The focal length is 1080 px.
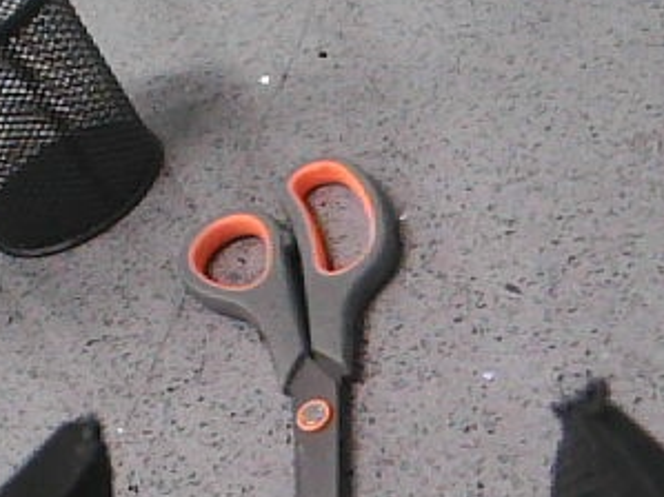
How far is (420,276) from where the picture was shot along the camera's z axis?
35.9 centimetres

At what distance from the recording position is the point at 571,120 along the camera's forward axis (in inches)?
15.19

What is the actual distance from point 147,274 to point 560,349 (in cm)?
16.7

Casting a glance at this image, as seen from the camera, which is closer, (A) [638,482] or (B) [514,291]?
(A) [638,482]

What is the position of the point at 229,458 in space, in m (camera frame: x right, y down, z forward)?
(-0.031, 0.064, 0.334)

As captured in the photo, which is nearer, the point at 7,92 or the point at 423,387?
the point at 423,387

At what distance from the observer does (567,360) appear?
1.027 ft

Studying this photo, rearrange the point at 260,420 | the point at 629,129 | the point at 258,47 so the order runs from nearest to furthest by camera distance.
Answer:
1. the point at 260,420
2. the point at 629,129
3. the point at 258,47

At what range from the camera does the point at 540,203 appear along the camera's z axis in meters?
0.36

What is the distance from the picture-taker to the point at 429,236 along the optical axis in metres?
0.37

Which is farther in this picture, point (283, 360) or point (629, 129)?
point (629, 129)

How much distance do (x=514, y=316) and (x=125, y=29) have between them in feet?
1.03

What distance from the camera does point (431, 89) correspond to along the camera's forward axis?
1.411 feet

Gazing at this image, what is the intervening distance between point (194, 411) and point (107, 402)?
0.118 ft

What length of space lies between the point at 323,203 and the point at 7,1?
154 millimetres

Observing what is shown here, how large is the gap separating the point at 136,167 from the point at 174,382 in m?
0.12

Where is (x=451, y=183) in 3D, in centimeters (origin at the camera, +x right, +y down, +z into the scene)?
(4.3, -2.3, 38.6)

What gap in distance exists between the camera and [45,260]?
44.3 cm

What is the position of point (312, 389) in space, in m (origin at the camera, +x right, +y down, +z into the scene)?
(-0.006, 0.043, 0.331)

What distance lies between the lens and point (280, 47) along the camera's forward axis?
1.625 feet

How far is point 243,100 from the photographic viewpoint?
475 mm

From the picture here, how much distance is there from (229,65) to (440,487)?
0.26 metres

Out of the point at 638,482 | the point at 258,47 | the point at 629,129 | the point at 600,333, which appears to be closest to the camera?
the point at 638,482
